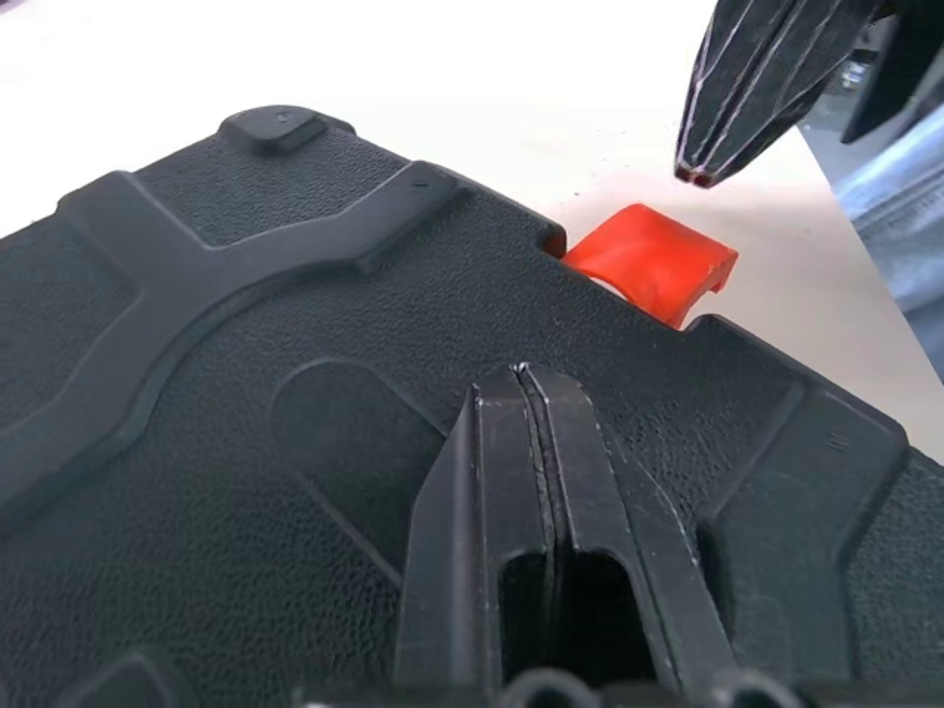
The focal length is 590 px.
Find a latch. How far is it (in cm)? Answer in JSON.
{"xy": [649, 266], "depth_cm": 12.5}
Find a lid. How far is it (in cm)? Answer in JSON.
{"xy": [297, 339], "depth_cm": 11.1}
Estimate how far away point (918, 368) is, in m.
0.171
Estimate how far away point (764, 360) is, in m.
0.107
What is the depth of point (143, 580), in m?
0.085
